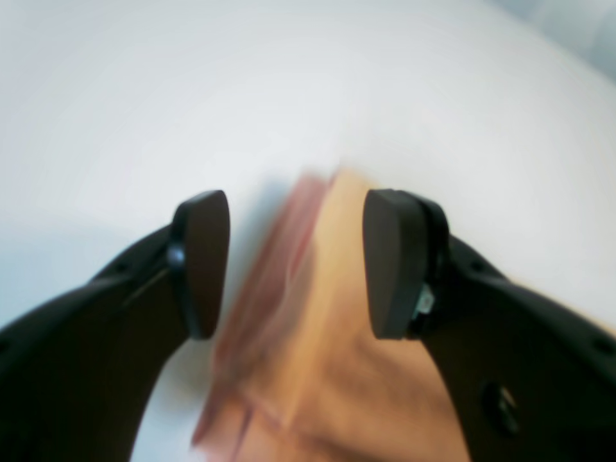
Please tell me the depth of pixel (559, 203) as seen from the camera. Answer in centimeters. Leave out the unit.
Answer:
28.8
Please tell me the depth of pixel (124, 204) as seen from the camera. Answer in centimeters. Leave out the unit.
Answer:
16.2
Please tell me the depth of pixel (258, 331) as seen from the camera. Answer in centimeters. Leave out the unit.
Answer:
15.1
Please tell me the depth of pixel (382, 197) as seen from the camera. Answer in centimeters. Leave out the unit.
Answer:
10.1
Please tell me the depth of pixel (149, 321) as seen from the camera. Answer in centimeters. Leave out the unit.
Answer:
7.9
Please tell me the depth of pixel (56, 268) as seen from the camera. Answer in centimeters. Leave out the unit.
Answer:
13.7
